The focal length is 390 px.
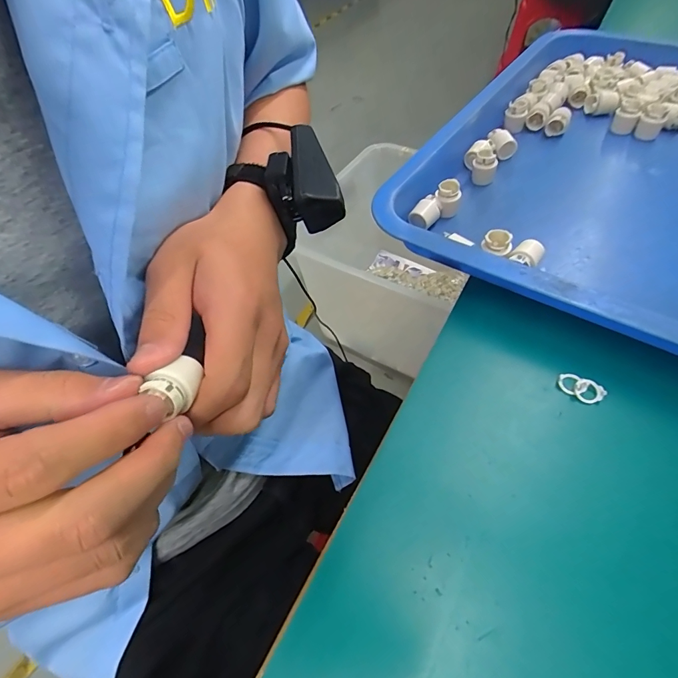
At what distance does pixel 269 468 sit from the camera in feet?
1.170

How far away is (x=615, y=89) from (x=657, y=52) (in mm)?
102

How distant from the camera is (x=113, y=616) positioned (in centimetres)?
32.1

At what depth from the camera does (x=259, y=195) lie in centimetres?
25.7

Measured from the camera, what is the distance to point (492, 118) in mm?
399

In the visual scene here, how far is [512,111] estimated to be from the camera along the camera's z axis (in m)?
0.406

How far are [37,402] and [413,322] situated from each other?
872 mm

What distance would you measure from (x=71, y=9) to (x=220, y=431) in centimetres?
16.4

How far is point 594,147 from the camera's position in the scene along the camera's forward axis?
1.338ft

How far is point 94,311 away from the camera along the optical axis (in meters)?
0.189

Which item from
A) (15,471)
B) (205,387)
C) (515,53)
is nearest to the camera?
(15,471)

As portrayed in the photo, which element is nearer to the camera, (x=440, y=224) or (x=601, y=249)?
(x=440, y=224)

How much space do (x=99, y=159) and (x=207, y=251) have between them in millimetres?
62

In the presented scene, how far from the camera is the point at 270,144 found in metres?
0.298

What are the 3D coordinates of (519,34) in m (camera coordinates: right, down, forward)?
(0.848, -1.430, 1.837)

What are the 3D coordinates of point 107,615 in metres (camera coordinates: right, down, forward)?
(-0.186, 0.222, 0.319)

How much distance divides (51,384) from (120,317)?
0.127 feet

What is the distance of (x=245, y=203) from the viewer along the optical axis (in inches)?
9.83

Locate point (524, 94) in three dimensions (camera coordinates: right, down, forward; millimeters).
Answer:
(206, -272, 434)

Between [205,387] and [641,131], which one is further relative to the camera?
[641,131]

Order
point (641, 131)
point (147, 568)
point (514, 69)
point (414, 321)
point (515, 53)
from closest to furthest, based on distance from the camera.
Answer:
point (147, 568)
point (641, 131)
point (514, 69)
point (414, 321)
point (515, 53)

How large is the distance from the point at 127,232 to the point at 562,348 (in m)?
0.277

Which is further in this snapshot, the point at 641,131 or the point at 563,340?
the point at 641,131
